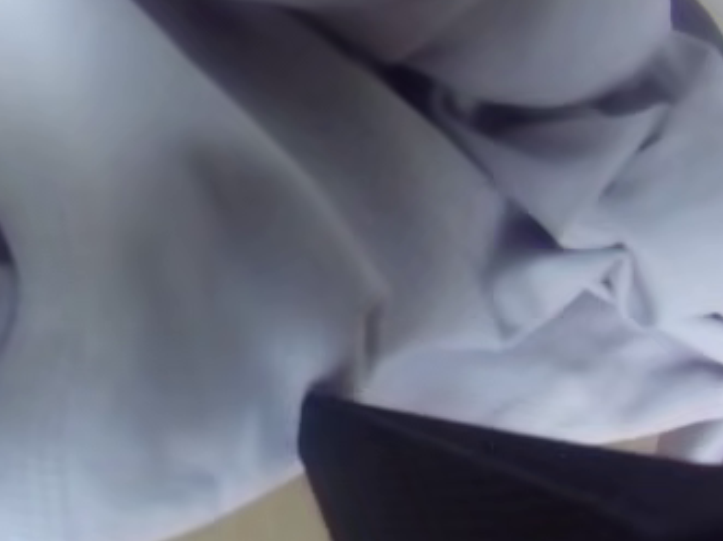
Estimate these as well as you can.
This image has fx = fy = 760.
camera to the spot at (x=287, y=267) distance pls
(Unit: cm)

11.6

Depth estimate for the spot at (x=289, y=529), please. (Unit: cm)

18.0

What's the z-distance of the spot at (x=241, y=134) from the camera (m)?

0.113

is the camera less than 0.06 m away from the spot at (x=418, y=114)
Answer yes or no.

no

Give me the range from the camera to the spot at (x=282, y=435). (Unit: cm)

11.6

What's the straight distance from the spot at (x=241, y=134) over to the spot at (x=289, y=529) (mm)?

107

